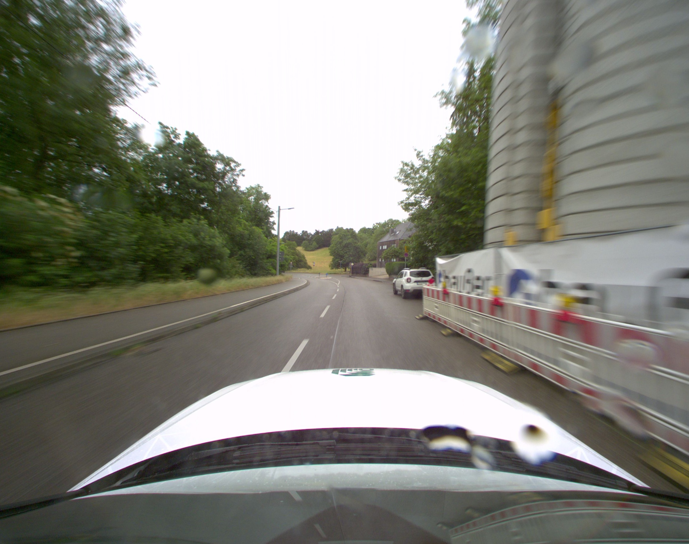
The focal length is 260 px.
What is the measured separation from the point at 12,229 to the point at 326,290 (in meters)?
16.1

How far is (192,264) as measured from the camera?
59.1 ft

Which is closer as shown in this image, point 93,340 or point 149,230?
point 93,340

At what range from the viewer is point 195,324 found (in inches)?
289

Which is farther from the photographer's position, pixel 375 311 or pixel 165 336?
pixel 375 311

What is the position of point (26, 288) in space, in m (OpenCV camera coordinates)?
(-8.69, 0.47, 6.93)

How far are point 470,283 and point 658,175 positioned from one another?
9.62ft

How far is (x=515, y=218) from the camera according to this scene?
15.2 feet

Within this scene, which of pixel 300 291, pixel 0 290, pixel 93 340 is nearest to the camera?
pixel 93 340

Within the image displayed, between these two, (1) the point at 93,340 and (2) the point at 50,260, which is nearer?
(1) the point at 93,340

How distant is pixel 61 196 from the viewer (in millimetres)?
10407

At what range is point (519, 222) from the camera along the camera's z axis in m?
4.60

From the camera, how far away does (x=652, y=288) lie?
224cm

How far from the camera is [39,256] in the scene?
746 centimetres

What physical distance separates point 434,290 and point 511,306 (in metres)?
3.27

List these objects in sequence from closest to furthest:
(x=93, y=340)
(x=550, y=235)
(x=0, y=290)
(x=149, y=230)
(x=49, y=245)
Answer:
1. (x=550, y=235)
2. (x=93, y=340)
3. (x=0, y=290)
4. (x=49, y=245)
5. (x=149, y=230)

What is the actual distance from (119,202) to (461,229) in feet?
47.3

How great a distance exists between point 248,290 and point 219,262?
3707mm

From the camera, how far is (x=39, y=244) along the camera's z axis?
7522 mm

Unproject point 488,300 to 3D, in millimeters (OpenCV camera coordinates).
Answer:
(2443, 525, 4536)

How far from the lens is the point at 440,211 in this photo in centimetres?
1329

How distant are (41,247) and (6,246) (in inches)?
28.6

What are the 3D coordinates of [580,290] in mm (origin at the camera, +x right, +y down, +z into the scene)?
(2647, 221, 2946)
